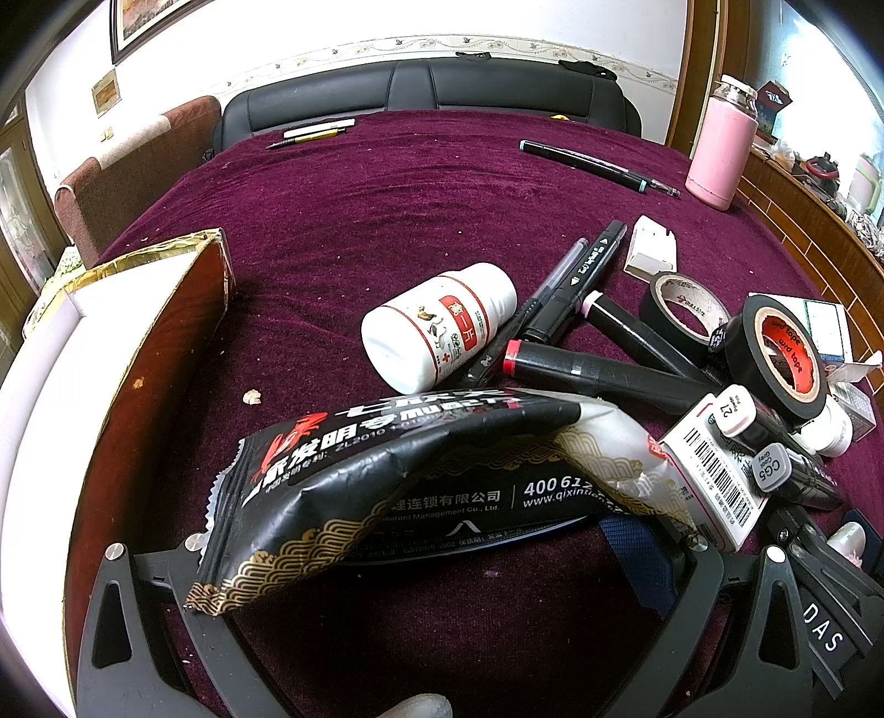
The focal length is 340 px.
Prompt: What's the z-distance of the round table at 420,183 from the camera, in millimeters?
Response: 250 millimeters

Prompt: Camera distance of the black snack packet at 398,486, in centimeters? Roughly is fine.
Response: 7 centimeters

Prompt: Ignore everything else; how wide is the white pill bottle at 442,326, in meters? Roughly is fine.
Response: 0.03 meters

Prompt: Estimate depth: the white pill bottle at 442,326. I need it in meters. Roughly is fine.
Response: 0.11 meters

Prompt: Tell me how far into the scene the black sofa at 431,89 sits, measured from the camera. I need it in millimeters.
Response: 944 millimeters

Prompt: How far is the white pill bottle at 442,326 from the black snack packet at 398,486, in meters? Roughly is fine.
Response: 0.06 meters

